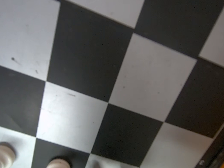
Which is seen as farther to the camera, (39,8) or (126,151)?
(126,151)

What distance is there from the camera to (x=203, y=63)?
0.079 m

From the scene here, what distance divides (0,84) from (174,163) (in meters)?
0.116

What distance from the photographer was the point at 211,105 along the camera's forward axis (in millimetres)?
84

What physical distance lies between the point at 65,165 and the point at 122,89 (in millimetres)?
59

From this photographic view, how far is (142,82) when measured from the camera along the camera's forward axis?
7.9cm

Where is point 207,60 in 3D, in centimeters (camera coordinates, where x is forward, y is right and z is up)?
(7.8, 4.8, 1.0)

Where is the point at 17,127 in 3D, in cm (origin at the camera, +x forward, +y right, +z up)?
(8.2, -5.7, -2.5)

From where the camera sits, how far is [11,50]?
73 mm

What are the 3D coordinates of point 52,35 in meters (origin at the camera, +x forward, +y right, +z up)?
(0.072, -0.029, 0.021)

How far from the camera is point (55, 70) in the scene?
76 mm

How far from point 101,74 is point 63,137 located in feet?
0.145

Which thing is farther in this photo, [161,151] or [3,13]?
[161,151]

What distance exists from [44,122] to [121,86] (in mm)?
49

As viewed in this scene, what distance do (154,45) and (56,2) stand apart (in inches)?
1.94

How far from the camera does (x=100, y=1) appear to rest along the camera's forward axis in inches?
2.76

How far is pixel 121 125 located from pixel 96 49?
42mm

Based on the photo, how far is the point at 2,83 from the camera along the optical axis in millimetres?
76

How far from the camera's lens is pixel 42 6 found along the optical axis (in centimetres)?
6.9

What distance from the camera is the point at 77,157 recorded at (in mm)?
89
